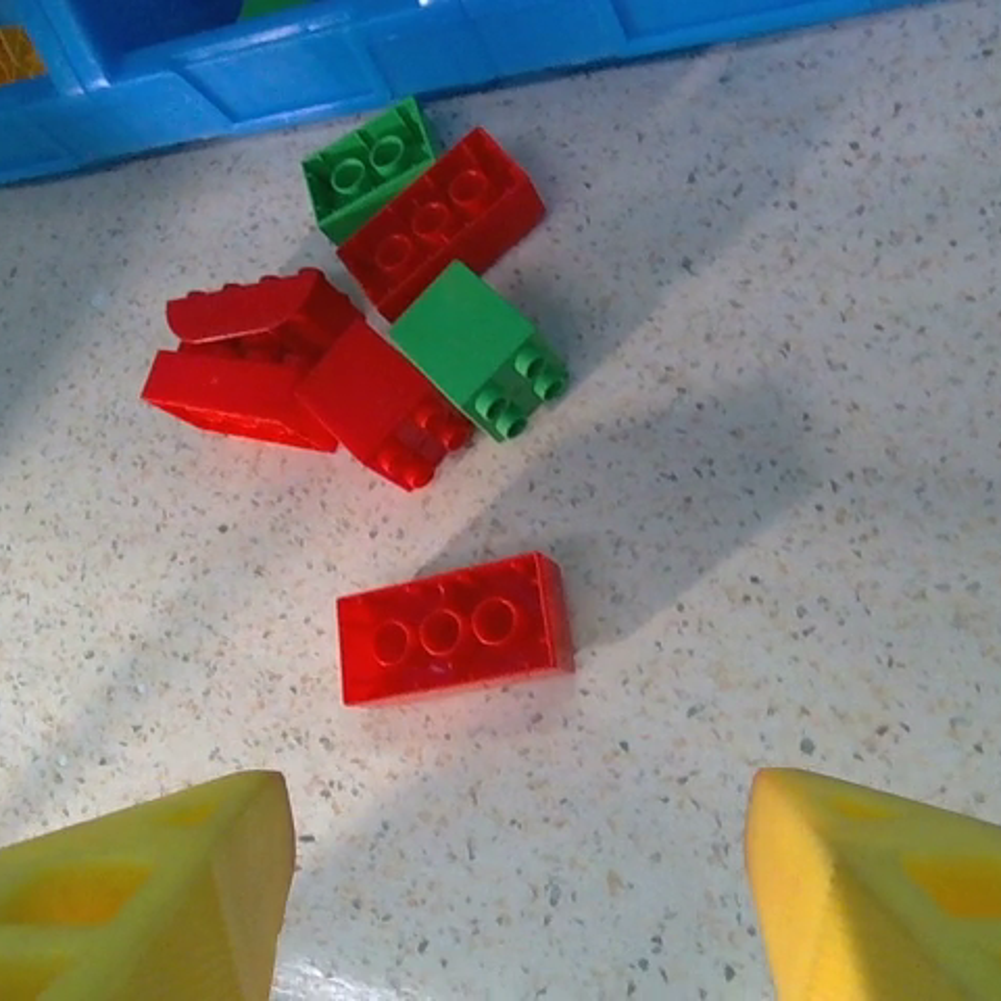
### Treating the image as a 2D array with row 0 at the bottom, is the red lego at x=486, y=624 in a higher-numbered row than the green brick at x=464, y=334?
no

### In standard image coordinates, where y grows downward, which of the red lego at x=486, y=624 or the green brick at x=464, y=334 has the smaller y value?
the green brick

